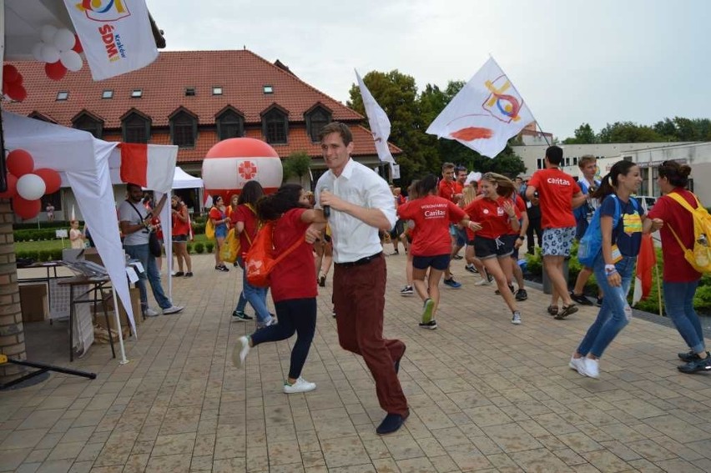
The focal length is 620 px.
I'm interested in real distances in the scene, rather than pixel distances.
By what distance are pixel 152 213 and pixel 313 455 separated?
557 centimetres

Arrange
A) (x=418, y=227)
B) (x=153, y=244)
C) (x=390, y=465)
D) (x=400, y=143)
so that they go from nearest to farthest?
(x=390, y=465)
(x=418, y=227)
(x=153, y=244)
(x=400, y=143)

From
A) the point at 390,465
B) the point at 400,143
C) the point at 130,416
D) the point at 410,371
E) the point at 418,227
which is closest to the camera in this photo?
the point at 390,465

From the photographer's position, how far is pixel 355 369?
225 inches

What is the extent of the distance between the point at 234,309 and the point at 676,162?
635 centimetres

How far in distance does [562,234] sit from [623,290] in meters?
2.76

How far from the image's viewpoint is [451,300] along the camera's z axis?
9.12 metres

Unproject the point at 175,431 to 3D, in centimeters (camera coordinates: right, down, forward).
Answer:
(-126, 137, 432)

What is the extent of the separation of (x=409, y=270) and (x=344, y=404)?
384 centimetres

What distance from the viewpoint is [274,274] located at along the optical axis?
4.74 m

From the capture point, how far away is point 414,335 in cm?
702

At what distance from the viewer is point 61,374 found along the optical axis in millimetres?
5926

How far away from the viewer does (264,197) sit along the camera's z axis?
4887 millimetres

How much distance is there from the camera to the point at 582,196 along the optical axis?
7688 millimetres

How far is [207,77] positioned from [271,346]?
3492cm

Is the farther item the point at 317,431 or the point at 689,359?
the point at 689,359

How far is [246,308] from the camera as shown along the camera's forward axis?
932 centimetres

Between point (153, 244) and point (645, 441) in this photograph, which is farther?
point (153, 244)

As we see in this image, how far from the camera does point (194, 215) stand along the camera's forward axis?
35781mm

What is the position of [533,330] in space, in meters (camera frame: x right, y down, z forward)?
(2.01, 1.06, 6.94)

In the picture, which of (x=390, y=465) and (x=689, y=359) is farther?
(x=689, y=359)

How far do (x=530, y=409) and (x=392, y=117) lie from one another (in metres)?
47.2

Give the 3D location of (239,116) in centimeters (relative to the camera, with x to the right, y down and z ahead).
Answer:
(-673, -695, 3562)
